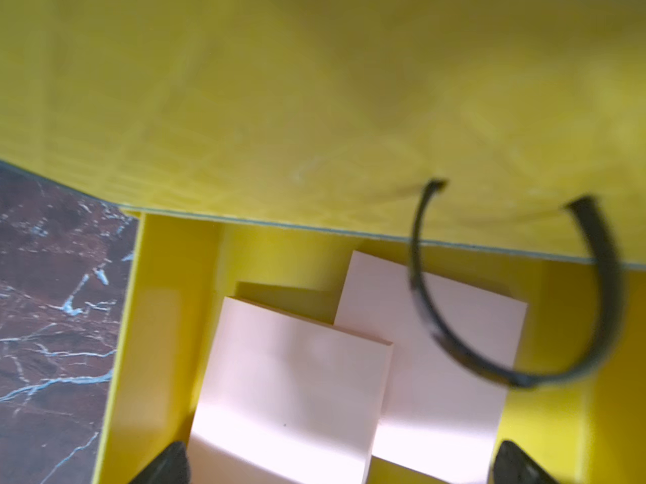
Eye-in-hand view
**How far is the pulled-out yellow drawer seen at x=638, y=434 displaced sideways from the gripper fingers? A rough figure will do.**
About 0.11 m to the right, I think.

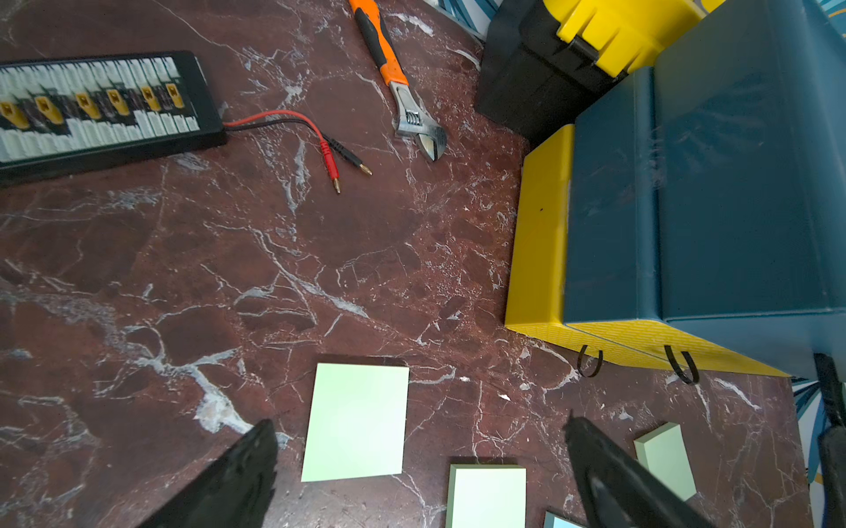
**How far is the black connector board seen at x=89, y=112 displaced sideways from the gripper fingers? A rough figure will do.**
About 0.22 m to the left, I think.

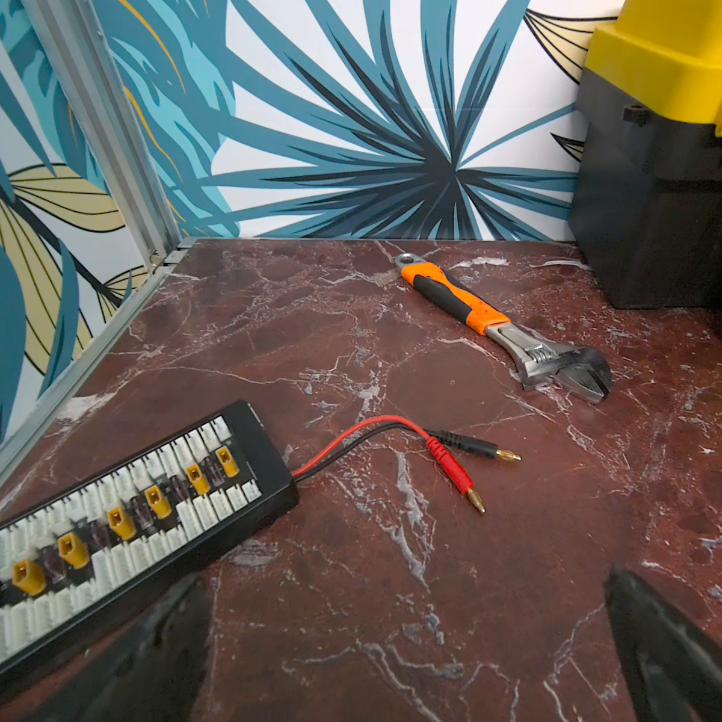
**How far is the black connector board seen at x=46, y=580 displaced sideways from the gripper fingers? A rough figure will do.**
About 0.15 m to the left, I think.

